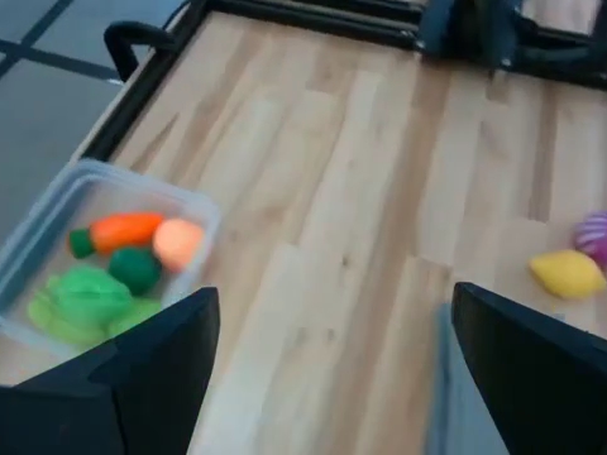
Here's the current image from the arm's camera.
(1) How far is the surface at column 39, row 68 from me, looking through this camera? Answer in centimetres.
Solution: 178.9 cm
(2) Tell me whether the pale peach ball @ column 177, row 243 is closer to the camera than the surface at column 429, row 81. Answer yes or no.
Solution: yes
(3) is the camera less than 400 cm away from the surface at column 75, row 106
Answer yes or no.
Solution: yes
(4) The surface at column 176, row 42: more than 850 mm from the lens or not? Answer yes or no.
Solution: no
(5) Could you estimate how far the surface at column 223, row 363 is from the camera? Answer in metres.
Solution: 0.371 m
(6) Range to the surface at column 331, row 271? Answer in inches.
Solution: 16.2 in
